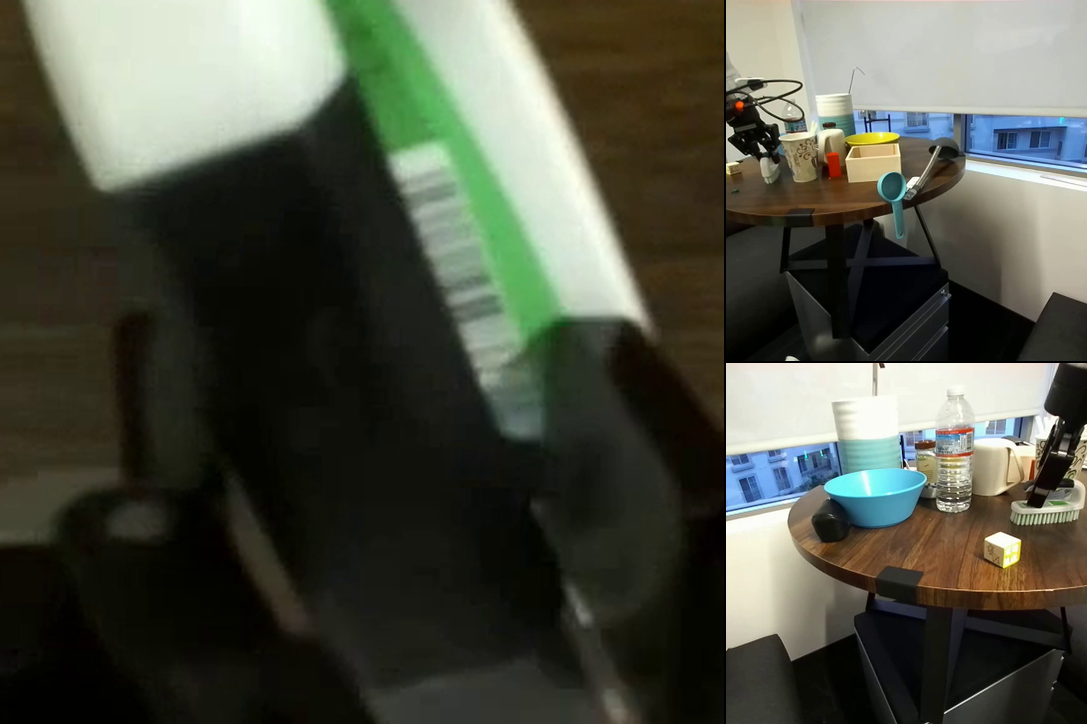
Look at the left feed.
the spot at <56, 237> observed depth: 21.0 cm
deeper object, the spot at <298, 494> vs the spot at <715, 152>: The spot at <715, 152>
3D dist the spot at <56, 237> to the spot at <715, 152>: 7.2 cm
